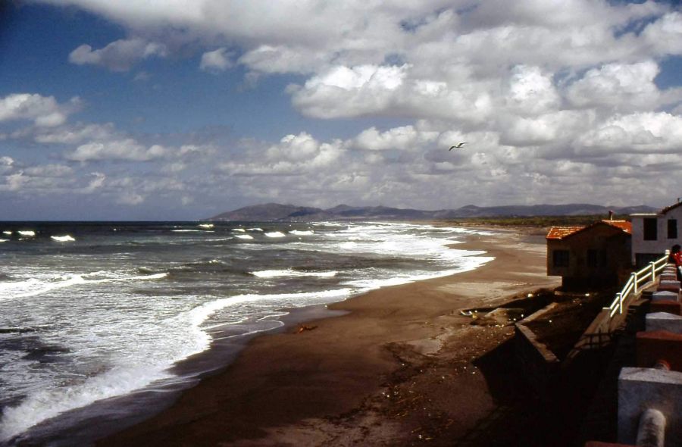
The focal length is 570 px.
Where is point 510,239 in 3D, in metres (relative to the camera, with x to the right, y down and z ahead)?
(21.98, 2.11, 73.38)

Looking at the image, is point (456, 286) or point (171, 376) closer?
point (171, 376)

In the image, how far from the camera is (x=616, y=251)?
906 inches

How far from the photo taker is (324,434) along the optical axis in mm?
9273

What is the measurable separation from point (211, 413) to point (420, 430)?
12.6 ft

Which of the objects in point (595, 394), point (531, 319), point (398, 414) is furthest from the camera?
point (531, 319)

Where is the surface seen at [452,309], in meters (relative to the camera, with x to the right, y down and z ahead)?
(4.00, 3.10, 20.39)

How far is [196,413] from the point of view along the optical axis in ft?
34.0

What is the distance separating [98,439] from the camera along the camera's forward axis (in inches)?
364

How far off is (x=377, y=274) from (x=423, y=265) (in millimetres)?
6103

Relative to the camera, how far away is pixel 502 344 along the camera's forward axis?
14227mm

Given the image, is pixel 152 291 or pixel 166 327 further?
pixel 152 291

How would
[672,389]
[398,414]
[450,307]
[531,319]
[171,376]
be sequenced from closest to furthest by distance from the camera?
[672,389] < [398,414] < [171,376] < [531,319] < [450,307]

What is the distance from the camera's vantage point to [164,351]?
1488cm

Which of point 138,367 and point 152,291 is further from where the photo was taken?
point 152,291

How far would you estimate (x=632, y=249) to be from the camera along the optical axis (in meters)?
22.9

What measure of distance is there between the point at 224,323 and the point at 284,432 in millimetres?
9750

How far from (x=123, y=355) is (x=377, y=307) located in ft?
32.4

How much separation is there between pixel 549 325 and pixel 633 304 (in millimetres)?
2589

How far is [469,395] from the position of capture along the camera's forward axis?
10.9 m

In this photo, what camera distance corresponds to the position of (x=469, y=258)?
144 feet

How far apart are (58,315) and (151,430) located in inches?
495

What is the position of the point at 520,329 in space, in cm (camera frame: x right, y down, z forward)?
(424, 249, 1334)
